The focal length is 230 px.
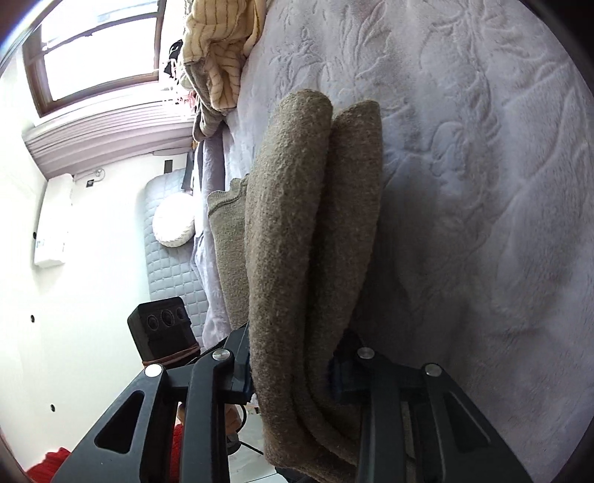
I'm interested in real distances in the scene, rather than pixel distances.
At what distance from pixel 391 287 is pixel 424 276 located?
2.6 centimetres

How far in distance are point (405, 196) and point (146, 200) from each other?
2018 millimetres

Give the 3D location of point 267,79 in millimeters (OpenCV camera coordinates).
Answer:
(-31, -209, 214)

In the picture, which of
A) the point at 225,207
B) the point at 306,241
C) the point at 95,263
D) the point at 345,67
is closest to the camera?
the point at 306,241

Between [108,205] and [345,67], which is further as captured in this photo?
[108,205]

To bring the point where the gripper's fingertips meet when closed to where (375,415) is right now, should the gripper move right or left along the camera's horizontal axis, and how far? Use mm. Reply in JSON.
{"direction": "right", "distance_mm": 23}

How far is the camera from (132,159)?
6.078 feet

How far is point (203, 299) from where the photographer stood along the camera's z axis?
1404mm

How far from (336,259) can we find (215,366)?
0.057 m

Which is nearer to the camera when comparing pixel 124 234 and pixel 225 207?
pixel 225 207

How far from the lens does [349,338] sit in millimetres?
93

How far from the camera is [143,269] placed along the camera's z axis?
1.674 meters

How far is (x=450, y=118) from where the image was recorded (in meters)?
0.073

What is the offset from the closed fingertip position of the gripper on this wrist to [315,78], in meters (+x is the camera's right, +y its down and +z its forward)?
(0.017, -0.183, 0.020)

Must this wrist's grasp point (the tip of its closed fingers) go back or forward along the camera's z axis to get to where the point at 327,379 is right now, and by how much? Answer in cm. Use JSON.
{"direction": "back", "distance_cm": 4.9}

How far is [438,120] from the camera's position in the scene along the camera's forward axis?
0.261ft

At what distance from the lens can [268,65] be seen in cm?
20.4

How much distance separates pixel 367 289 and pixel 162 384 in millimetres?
130

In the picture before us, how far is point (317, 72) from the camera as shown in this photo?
0.471ft

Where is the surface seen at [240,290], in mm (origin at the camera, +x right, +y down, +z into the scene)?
(-39, 26, 163)

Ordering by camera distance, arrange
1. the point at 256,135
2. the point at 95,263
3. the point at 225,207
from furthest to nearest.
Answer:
the point at 95,263 → the point at 256,135 → the point at 225,207

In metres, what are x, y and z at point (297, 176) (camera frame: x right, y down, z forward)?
(0.001, -0.023, 0.066)

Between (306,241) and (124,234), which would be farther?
(124,234)

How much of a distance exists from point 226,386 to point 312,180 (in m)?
0.074

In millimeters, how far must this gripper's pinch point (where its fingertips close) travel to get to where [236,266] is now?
62

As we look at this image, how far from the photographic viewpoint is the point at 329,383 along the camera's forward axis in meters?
0.080

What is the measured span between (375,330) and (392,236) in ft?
0.215
